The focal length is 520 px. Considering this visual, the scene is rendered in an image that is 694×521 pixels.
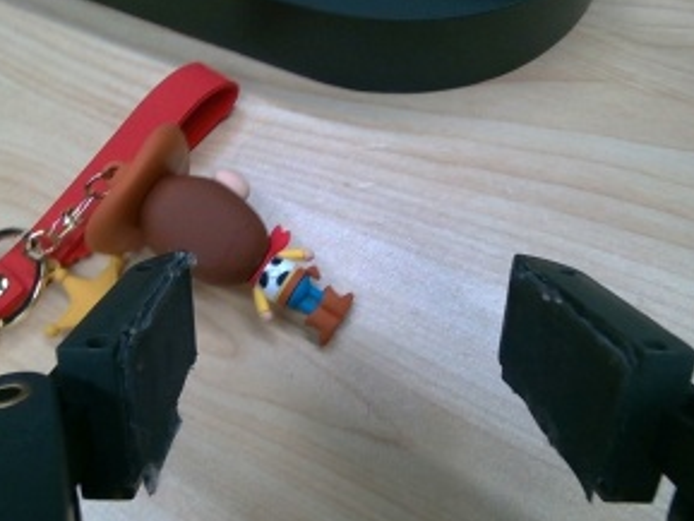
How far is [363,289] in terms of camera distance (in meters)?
0.147

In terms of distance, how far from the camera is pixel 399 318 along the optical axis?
0.143 metres

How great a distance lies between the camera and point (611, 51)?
18.4 cm

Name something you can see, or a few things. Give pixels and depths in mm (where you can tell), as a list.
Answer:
- little cowboy keychain (195, 229): 129 mm
- red strap (126, 142)

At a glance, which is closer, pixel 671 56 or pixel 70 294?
pixel 70 294

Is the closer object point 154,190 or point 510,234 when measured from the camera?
point 154,190

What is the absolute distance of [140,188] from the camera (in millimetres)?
127

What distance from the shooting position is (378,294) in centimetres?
14.7

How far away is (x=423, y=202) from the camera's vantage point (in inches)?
6.27

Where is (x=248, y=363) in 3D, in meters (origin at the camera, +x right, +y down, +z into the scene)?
(-0.026, 0.028, 0.138)

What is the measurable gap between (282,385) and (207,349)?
0.023 metres

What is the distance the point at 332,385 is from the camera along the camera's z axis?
136mm

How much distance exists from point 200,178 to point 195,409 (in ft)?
0.198

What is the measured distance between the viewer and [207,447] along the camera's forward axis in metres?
0.129

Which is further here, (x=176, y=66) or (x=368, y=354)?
(x=176, y=66)

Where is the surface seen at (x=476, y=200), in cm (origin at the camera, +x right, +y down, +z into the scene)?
(3.8, -1.8, 15.9)

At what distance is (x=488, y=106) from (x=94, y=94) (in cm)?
13.6

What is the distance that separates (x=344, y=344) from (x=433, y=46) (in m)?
0.092
